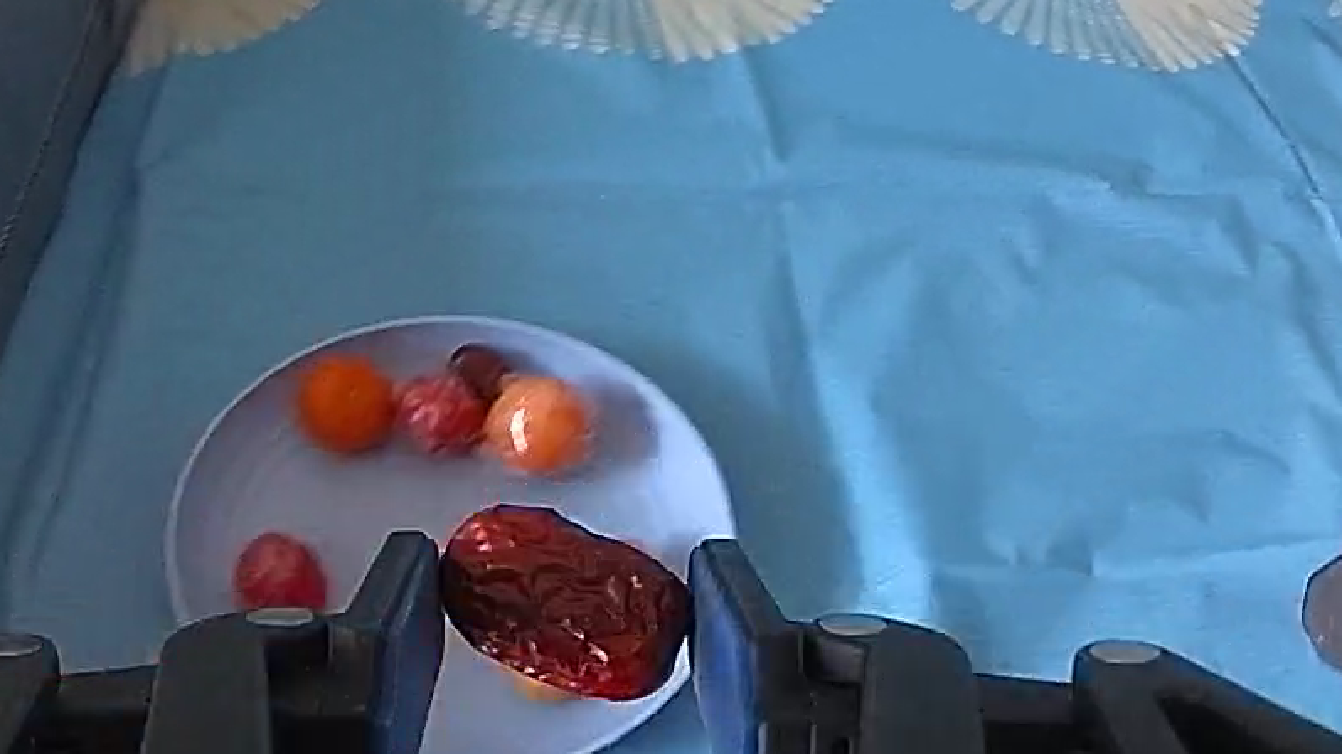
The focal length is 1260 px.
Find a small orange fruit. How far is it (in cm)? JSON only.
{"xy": [342, 404], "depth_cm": 46.4}
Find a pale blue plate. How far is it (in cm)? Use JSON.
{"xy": [255, 483], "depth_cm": 45.2}
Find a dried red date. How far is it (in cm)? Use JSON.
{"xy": [563, 625], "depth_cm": 13.5}
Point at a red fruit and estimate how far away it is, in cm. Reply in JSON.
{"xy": [440, 413], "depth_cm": 46.2}
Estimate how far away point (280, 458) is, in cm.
46.2
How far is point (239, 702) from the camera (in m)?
0.087
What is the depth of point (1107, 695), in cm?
8.8
